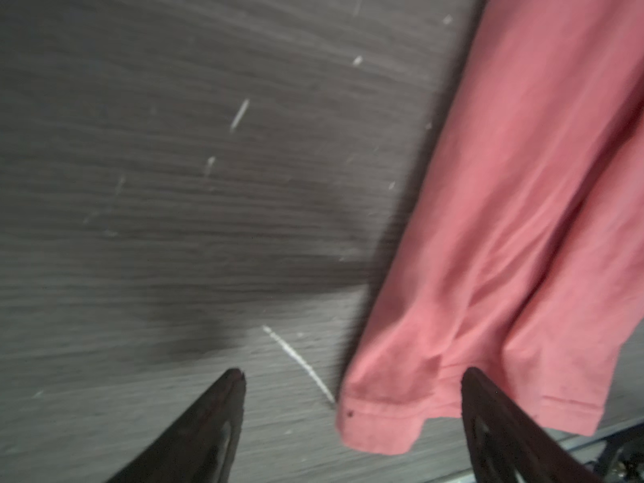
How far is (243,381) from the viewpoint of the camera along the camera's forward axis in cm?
10.1

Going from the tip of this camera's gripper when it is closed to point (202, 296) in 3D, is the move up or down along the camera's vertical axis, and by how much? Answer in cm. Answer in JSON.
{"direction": "up", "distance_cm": 2.9}

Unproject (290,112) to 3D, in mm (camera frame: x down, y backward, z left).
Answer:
(-40, -89, 10)

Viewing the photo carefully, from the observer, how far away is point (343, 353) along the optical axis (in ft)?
0.427

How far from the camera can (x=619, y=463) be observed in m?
0.250

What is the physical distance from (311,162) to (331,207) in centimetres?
1.7

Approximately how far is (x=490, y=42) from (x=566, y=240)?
9.9 cm

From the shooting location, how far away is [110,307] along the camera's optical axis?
99mm

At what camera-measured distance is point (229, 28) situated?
3.09 inches

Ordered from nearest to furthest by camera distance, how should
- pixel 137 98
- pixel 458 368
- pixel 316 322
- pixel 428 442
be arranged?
pixel 137 98 < pixel 316 322 < pixel 458 368 < pixel 428 442

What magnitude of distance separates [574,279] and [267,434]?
0.582ft

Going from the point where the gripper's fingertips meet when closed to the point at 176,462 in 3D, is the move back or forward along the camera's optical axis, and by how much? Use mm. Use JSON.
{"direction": "back", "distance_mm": 29}

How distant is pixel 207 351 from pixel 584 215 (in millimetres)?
181

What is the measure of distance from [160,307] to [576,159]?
17.9 centimetres

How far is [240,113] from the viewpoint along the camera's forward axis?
0.087m

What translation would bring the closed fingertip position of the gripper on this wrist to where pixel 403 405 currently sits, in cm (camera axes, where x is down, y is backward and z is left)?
(2.3, -2.7, -2.9)

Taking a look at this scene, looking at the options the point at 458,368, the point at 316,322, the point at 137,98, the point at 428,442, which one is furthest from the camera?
the point at 428,442

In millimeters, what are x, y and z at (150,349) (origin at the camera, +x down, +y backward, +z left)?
(36, -107, 61)

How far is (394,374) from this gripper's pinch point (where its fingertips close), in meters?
0.040

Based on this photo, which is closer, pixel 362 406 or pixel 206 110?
pixel 206 110

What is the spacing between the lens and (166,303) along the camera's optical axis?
102 mm

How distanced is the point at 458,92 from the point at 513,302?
0.340 feet

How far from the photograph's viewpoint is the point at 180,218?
9.4 cm

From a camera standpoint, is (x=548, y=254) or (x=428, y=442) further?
(x=428, y=442)

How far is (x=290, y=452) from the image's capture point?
0.471 feet

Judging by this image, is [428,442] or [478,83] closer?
[478,83]

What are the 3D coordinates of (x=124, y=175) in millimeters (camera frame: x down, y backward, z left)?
(-19, -86, 58)
